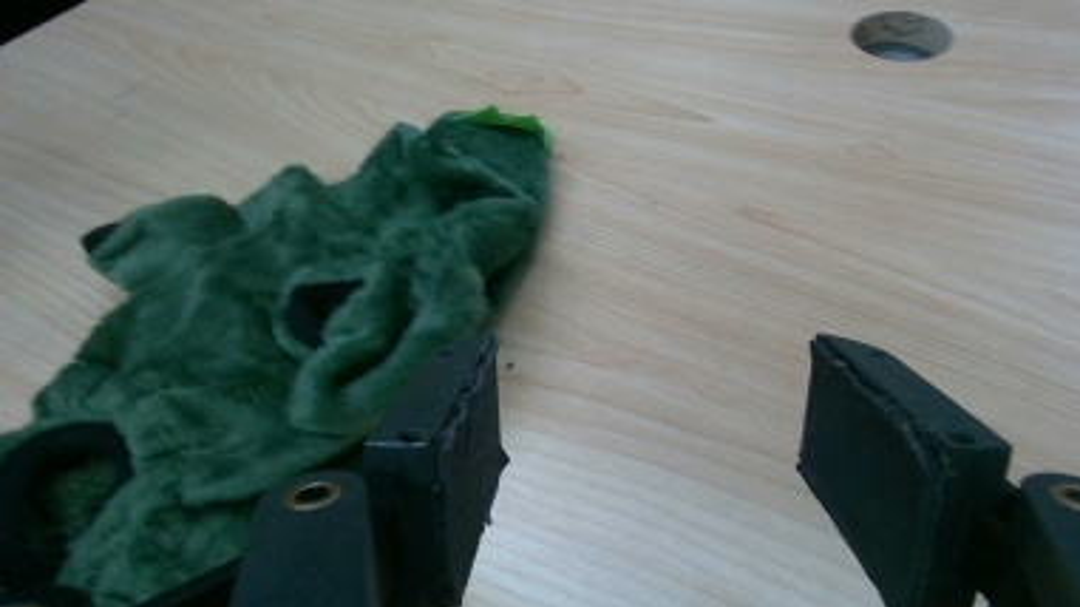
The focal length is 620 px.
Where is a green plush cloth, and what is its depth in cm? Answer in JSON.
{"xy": [236, 404], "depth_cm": 19.7}
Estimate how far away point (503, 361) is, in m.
0.220
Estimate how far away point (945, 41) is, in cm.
31.0
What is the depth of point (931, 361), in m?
0.201
